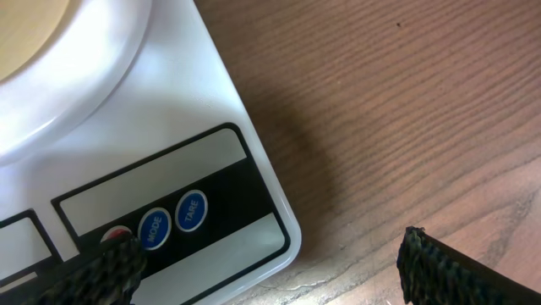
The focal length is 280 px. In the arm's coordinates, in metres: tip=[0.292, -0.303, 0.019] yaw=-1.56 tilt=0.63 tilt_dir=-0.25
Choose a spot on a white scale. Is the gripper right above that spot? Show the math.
White scale: pixel (158, 172)
Going straight down, the gripper lands at: (264, 244)
Error right in the picture: about -0.040 m
Error up in the picture: about 0.026 m
Picture right, in the arm's axes = (cos(yaw), sin(yaw)) = (cos(-1.56), sin(-1.56)) = (0.011, -1.000)
Picture up, in the arm's axes = (-sin(yaw), cos(yaw)) = (1.000, 0.011)
Move = error right * picture right + error up * picture up = -0.040 * (0.011, -1.000) + 0.026 * (1.000, 0.011) = (0.026, 0.040) m
Goal = tip + move = (0.292, -0.303) + (0.026, 0.040) = (0.318, -0.263) m
Distance to move = sqrt(0.026^2 + 0.040^2) = 0.048 m
Lined up (within 0.02 m)? 0.048 >= 0.02, so no
